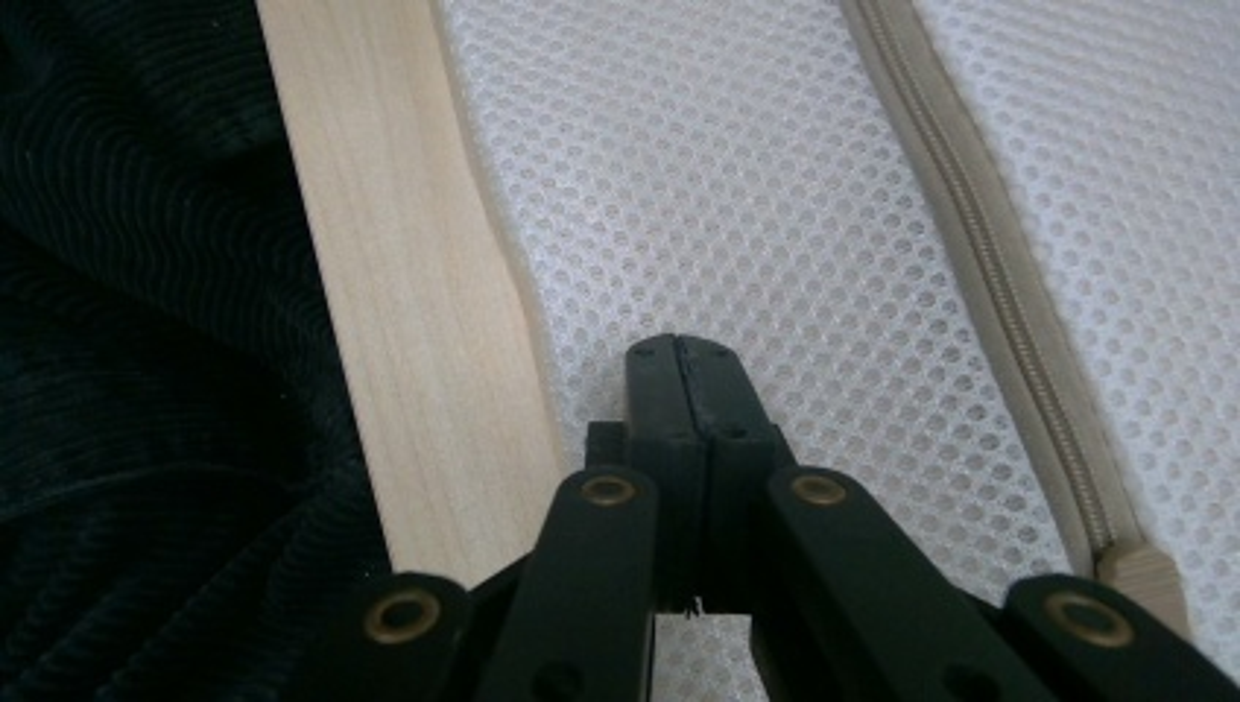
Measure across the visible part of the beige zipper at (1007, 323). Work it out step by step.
Real span ~ 1.3 cm
Edge pixels: (981, 335), (1050, 304)
Span in the image = sqrt((1050 - 981)**2 + (335 - 304)**2) = 76 px
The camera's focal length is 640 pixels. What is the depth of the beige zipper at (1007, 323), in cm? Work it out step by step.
Depth = focal length * real span / span in the image = 640 * 1.3 / 76 = 10.9 cm
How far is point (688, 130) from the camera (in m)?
0.122
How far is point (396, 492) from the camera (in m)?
0.115
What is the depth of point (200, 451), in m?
0.146
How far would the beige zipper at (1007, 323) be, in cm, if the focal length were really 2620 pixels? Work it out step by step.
Depth = focal length * real span / span in the image = 2620 * 1.3 / 76 = 44.8 cm
